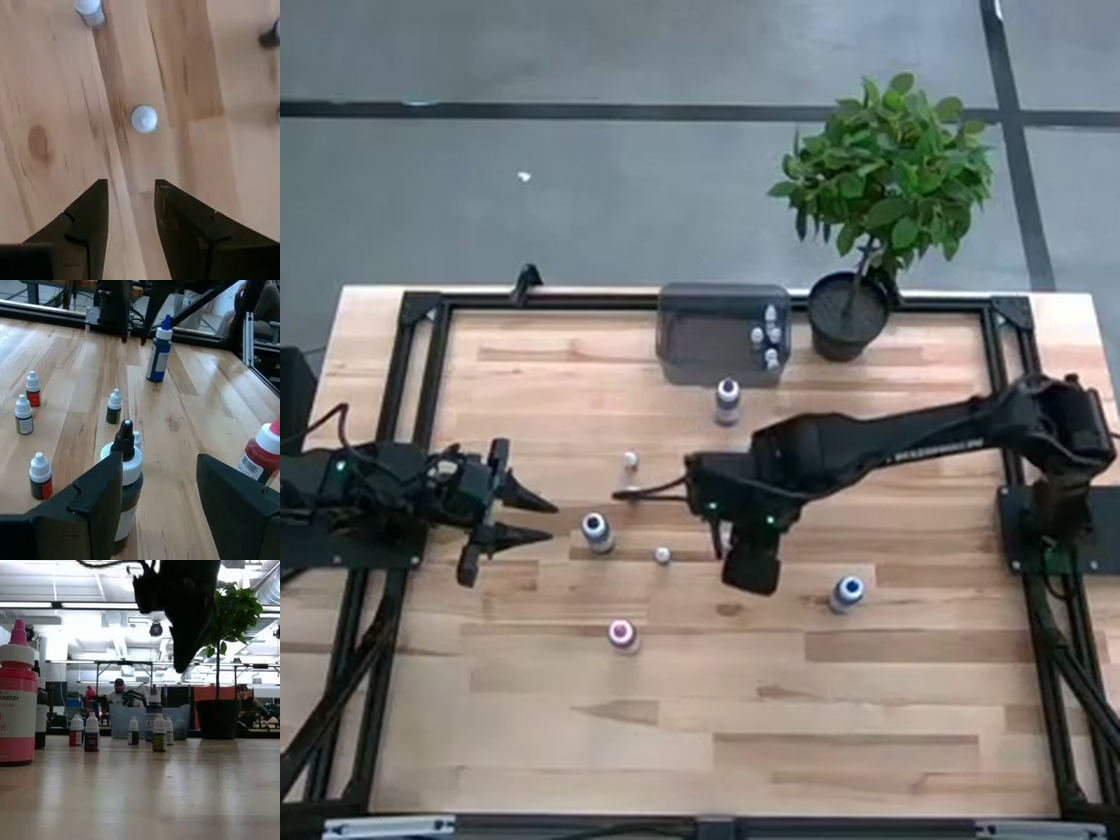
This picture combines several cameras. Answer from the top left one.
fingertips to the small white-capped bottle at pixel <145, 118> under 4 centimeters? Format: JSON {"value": false}
